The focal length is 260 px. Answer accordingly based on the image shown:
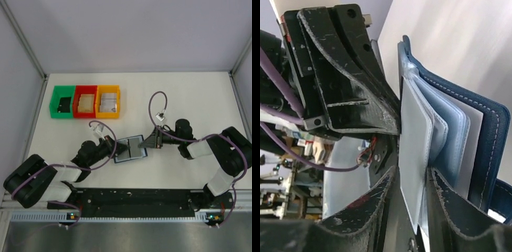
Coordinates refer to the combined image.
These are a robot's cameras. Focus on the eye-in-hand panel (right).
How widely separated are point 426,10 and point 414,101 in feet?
1.079

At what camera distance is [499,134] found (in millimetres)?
117

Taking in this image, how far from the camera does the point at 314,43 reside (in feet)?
0.723

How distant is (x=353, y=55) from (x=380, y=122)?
0.063 metres

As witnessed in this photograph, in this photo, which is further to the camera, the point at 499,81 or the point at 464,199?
the point at 499,81

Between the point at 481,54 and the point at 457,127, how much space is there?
0.167 meters

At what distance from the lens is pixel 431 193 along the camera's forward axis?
105 mm

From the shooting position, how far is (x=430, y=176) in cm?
12.1

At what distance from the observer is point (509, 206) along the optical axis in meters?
0.131

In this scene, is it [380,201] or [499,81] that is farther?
[499,81]

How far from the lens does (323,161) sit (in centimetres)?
102.4

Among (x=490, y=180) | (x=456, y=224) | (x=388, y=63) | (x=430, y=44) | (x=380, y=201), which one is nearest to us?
(x=456, y=224)

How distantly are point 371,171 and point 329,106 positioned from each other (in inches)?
11.99

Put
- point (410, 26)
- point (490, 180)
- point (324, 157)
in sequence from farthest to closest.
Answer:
point (324, 157)
point (410, 26)
point (490, 180)

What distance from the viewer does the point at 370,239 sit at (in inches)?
2.03

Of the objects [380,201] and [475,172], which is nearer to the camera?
[380,201]

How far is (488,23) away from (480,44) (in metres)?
0.022

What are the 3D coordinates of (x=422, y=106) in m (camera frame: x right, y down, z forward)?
(0.019, -0.010, 0.136)

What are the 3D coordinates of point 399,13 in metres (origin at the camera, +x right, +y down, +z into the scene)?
(0.029, -0.235, 0.552)

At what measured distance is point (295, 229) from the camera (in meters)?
0.034

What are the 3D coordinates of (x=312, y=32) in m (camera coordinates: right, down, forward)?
(-0.055, -0.070, 0.208)

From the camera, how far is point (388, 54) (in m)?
0.570

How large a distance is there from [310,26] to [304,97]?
6.0 centimetres
